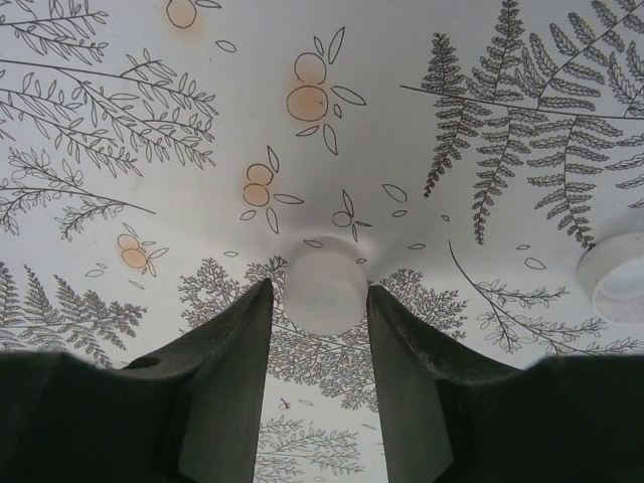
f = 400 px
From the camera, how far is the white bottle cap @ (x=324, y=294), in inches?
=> around 5.6 in
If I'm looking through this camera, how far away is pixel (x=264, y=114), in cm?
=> around 12.4 cm
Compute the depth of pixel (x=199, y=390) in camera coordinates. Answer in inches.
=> around 2.4 in
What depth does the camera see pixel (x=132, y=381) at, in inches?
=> around 1.7 in
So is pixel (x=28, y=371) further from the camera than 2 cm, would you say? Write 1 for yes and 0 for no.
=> 1
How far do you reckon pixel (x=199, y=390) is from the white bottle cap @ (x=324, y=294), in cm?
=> around 8.3 cm
